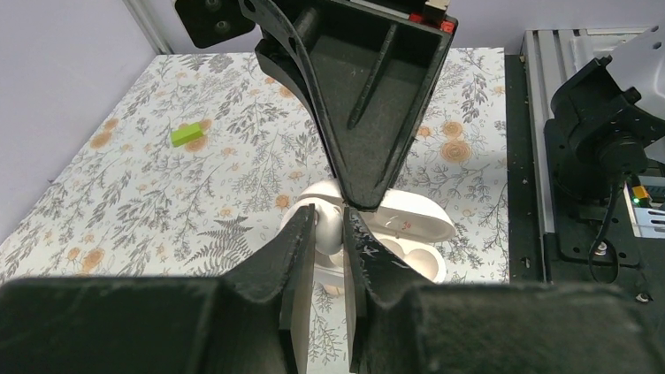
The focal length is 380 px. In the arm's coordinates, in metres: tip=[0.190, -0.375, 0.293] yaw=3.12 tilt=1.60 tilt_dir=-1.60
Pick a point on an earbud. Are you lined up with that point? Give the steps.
Earbud: pixel (327, 237)
Going straight down, the gripper lands at: (327, 216)
Gap right in the picture ≈ 0.000 m
Gap up in the picture ≈ -0.009 m
Picture right, in the arm's axes = (cos(yaw), sin(yaw)) = (cos(3.12), sin(3.12)) = (-1.000, 0.022)
Picture up, in the arm's axes = (-sin(yaw), cos(yaw)) = (-0.022, -1.000)
Move = gap right × picture right + gap up × picture up = 0.000 × (-1.000, 0.022) + (-0.009) × (-0.022, -1.000) = (0.000, 0.009) m
Goal = tip + move = (0.190, -0.375) + (0.000, 0.009) = (0.190, -0.366) m
Distance to move = √(0.000² + 0.009²) = 0.009 m
Lined up (within 0.02 m)? 0.009 < 0.02, so yes
